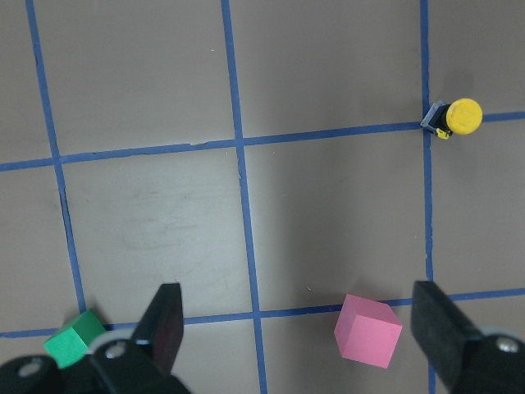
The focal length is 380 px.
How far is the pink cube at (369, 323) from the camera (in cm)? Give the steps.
Real size ≈ 8.2 cm
Endpoints: (359, 361), (375, 301)
Size in pixels = √((375 − 359)² + (361 − 301)²) = 62 px
Distance = focal length × real size ÷ size in pixels = 380 × 8.2 ÷ 62 = 50.3 cm
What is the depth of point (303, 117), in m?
0.486
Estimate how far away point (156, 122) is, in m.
0.488
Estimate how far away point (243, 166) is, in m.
0.497
